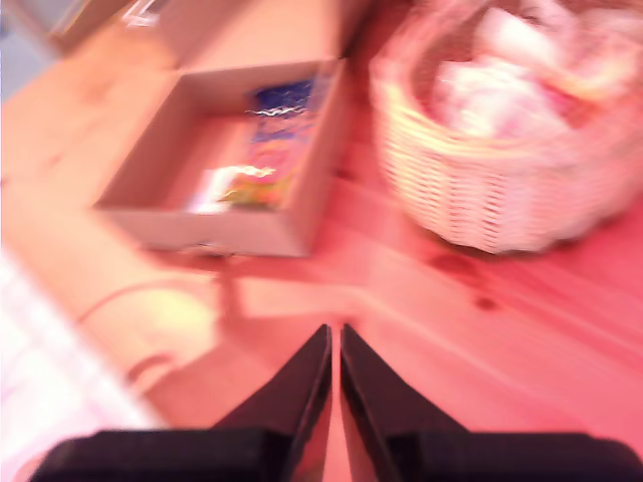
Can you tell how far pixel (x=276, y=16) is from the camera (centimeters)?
56.4 cm.
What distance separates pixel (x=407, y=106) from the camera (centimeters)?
31.4 cm.
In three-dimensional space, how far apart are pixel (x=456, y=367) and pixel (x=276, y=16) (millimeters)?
466 mm.
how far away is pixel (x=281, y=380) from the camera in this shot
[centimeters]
9.6 cm.
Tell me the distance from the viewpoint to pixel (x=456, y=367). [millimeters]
323 mm.
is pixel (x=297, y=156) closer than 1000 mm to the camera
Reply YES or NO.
YES.
